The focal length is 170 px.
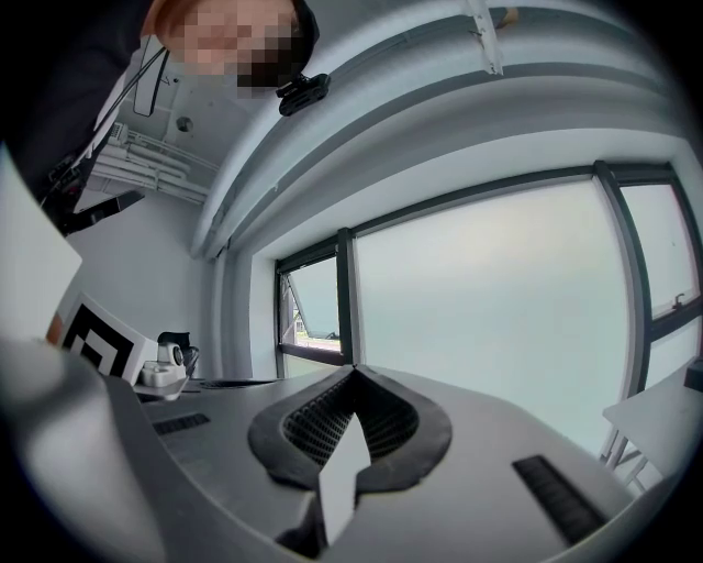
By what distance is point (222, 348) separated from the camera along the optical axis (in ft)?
5.091

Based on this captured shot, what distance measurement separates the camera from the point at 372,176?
688 mm

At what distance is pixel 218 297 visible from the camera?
1571 millimetres

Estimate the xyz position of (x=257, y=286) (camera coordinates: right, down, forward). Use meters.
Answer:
(-0.887, 0.054, 1.399)

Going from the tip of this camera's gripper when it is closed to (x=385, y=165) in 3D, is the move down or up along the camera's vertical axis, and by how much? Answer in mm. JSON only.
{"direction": "up", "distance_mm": 570}

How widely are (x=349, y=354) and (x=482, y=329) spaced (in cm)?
73.6

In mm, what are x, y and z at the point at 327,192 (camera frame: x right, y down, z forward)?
(-147, -485, 852)

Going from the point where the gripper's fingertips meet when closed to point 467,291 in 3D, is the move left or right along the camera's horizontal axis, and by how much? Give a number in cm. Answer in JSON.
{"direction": "right", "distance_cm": 55.6}

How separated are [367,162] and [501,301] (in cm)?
92.3

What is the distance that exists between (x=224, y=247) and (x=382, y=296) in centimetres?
188.8

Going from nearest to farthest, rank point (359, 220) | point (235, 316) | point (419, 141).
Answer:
point (419, 141) → point (359, 220) → point (235, 316)

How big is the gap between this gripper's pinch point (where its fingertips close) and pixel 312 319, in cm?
154.9

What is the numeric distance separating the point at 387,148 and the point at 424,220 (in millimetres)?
428

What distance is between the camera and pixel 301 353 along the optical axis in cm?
122.9

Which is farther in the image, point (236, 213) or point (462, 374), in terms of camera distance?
point (236, 213)

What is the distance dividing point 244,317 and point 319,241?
1.000 m

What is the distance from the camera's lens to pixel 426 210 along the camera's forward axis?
826mm

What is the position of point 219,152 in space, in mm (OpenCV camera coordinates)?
(-1706, -1619, 1433)

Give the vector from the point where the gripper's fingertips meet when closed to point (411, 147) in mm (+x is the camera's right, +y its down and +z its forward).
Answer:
(252, -624, 478)

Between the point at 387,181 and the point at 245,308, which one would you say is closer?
the point at 387,181

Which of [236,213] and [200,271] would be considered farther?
[200,271]

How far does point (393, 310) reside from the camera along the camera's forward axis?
929 mm

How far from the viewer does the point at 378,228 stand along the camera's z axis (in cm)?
101.1

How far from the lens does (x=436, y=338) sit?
0.779m

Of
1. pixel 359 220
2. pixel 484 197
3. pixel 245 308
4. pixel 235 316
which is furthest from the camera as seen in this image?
pixel 235 316

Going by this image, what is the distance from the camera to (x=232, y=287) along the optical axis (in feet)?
5.660

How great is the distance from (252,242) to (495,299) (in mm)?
1895
